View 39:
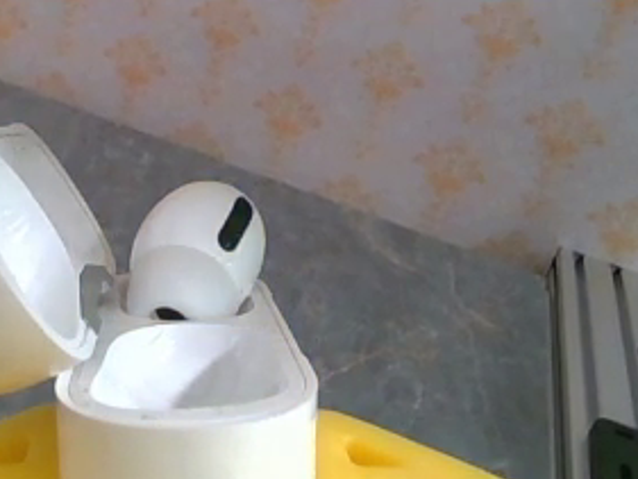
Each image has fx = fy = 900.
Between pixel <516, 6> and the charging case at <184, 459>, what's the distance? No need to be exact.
~67 cm.

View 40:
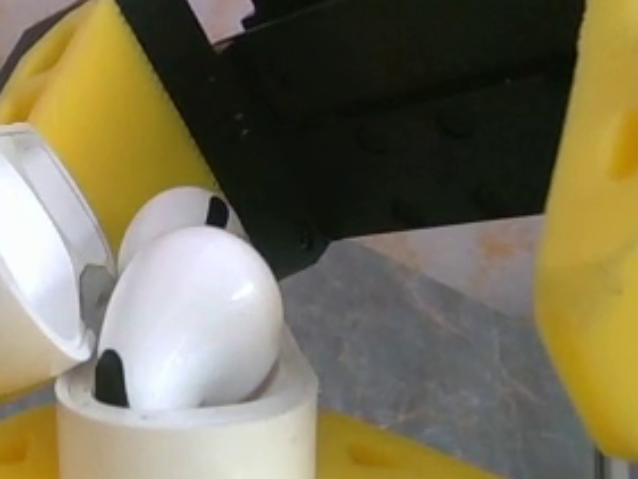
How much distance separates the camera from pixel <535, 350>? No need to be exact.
~69 cm.

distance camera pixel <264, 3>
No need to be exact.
~16 cm.

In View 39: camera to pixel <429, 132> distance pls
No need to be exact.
~74 cm.

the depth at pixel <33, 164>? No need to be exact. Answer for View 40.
~8 cm.

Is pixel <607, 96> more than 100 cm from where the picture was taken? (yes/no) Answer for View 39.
No.

